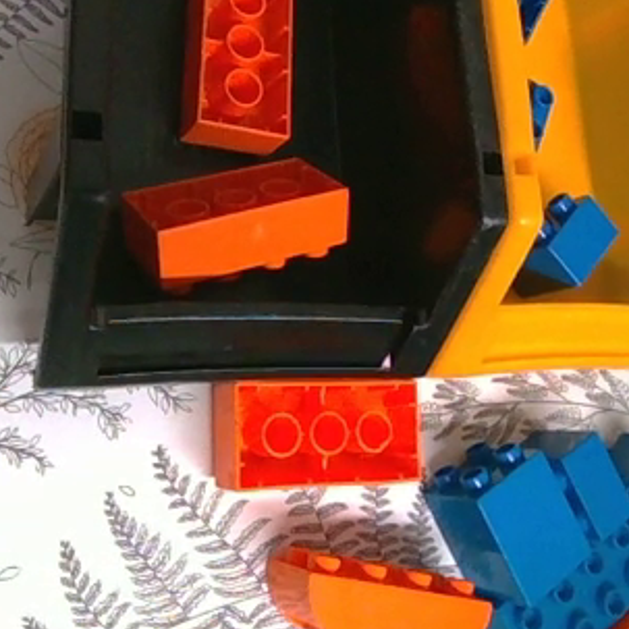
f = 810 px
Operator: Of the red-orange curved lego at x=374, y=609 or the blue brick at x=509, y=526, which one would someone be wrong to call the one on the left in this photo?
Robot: The blue brick.
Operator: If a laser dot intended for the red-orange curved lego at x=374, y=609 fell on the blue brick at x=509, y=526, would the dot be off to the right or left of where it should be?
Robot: Right.
